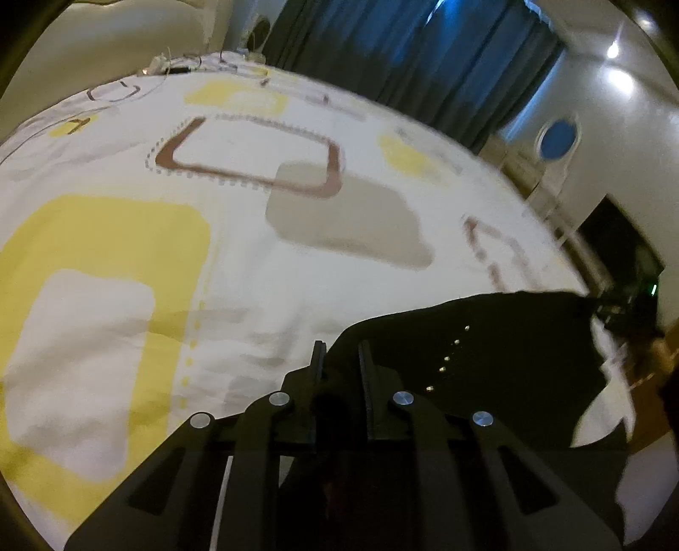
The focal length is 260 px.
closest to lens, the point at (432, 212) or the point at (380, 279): the point at (380, 279)
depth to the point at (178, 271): 0.15 meters
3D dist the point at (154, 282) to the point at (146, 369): 0.06 meters
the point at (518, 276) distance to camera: 0.40 meters
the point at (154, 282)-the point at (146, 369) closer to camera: the point at (146, 369)
